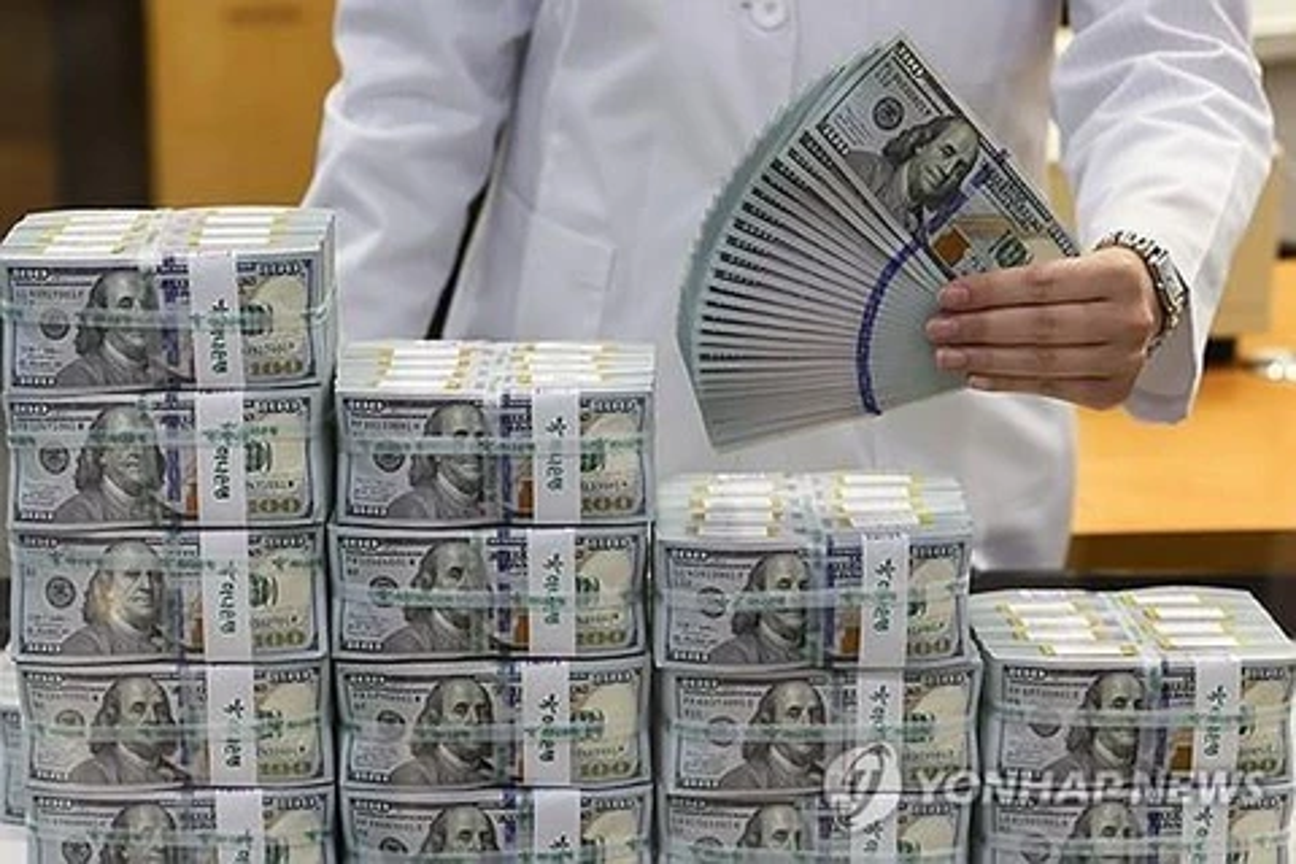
The camera sees the wristwatch at a depth of 1.99 m.
The camera sees the bundle of cash at (846,249) at a depth of 1.87 m.
The camera sees the currency strap band at (220,319) at a depth of 1.76 m.
The camera sees the 100 dollar bill at (168,460) at a depth of 1.77 m.
The camera sees the spot at (727,544) at a depth of 1.79 m.
The camera sees the spot at (427,468) at a depth of 1.78 m.
A straight line from the wristwatch at (1159,276) to the 100 dollar bill at (168,460) would be 0.57 m long.
Of the pair the spot at (670,41) and the spot at (449,527), the one farther out is the spot at (670,41).
